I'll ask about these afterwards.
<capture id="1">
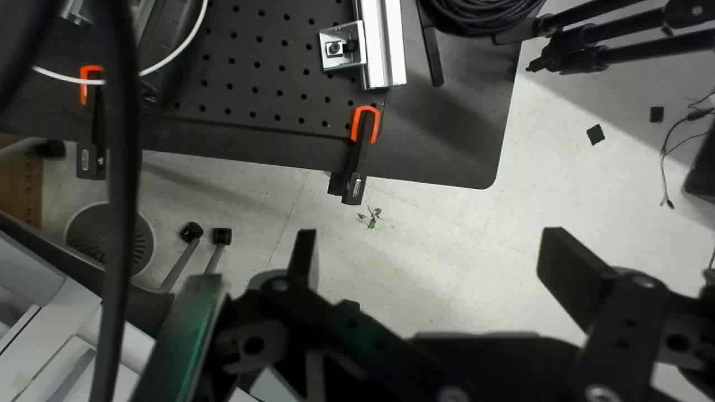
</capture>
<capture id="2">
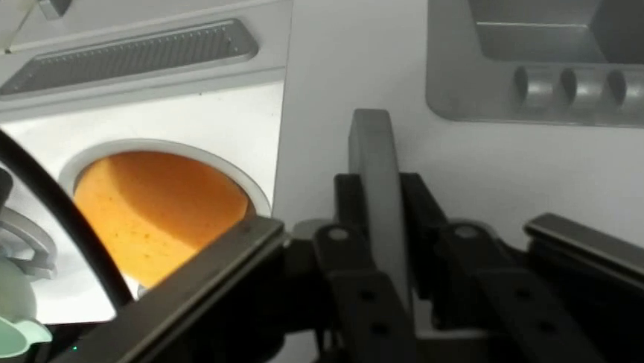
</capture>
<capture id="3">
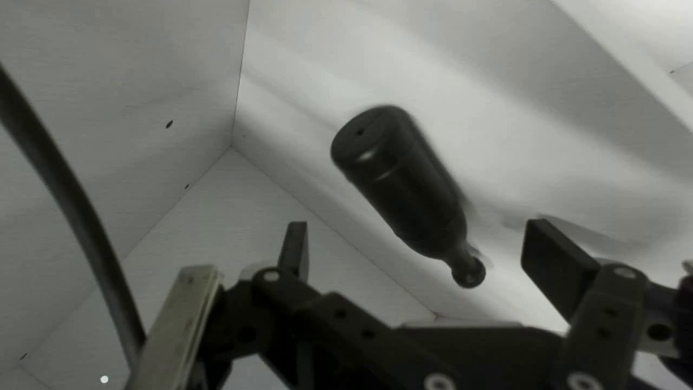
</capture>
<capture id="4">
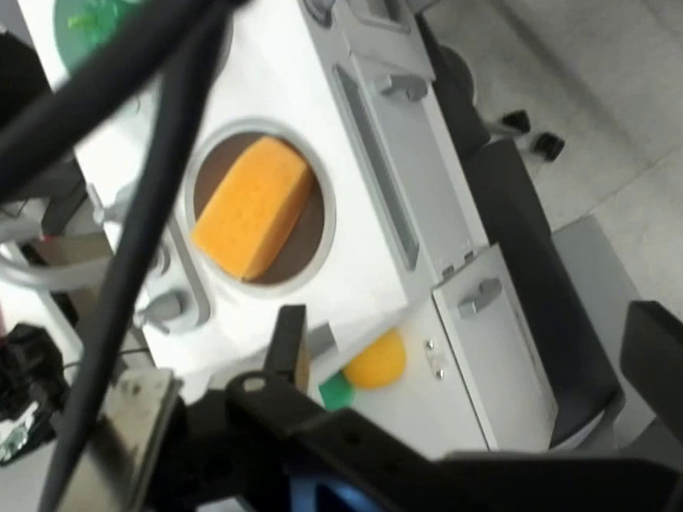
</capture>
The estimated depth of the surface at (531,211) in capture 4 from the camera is 833 mm.
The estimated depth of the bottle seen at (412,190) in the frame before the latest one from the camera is 170 mm.
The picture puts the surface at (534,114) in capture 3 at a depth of 131 mm.
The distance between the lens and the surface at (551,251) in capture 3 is 140 mm.
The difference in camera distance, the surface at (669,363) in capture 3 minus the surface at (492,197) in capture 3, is -65 mm.
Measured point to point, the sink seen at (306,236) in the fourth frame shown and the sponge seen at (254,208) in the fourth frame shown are 59 mm apart.
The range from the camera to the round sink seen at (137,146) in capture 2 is 361 mm.
